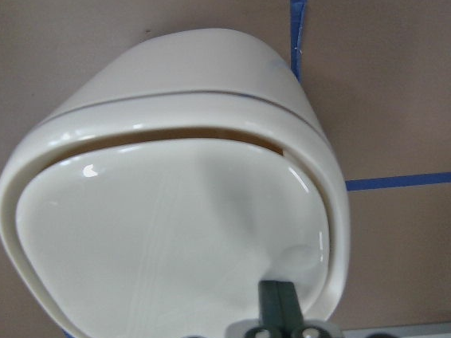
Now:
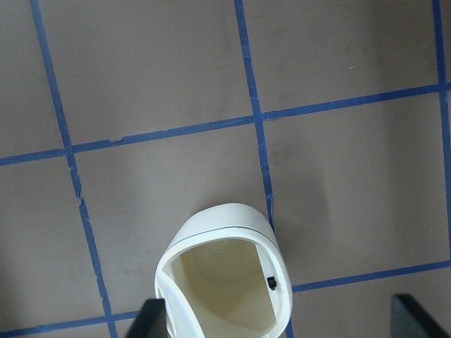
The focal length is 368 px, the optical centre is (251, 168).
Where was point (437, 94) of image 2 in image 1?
out of view
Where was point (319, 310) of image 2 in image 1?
[355, 223]
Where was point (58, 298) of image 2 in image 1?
out of view
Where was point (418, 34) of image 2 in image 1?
out of view
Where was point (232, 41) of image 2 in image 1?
out of view
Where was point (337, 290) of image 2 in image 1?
[393, 196]
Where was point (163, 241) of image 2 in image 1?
[75, 91]
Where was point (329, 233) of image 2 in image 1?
[406, 97]
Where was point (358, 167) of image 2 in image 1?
out of view
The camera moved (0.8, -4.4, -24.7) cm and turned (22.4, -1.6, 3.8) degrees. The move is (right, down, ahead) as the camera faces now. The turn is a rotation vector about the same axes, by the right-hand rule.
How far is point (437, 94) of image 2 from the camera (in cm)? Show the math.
Match in image 1: out of view, so can't triangulate
Depth by eye: about 46.9 cm
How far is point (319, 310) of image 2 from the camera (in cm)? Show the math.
Match in image 1: (355, 223)
Lens distortion: small
Corrected for the turn = (355, 223) rotated by (-22.4, 1.6, -3.8) degrees = (392, 380)
Parallax in x = 392 - 319 = 73 px
Pixels from centre = 392 - 251 = 141 px
Depth = (focal length * move right - pixels from centre * move ahead) / parallax = (368 * 0.8 - 141 * (-24.7)) / 73 = (294.4 - (-3482.7)) / 73 = 3777.1 / 73 = 51.7 cm
